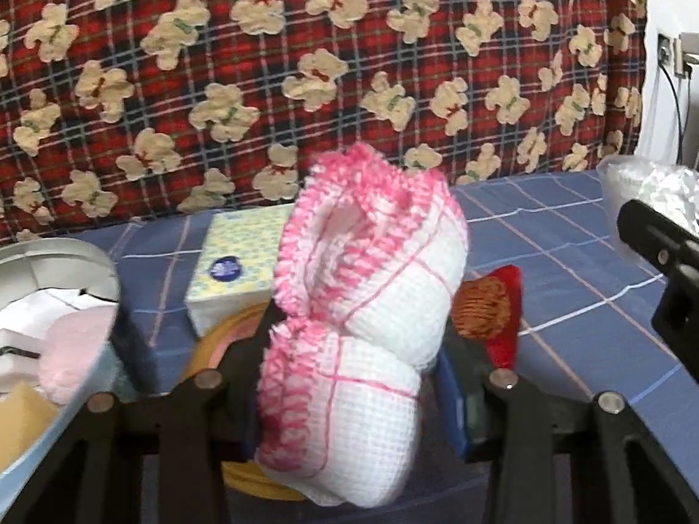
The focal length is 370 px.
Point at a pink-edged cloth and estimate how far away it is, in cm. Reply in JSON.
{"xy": [374, 239], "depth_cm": 9.6}
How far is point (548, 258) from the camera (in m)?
0.331
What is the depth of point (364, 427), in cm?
7.4
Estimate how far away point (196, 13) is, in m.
0.328
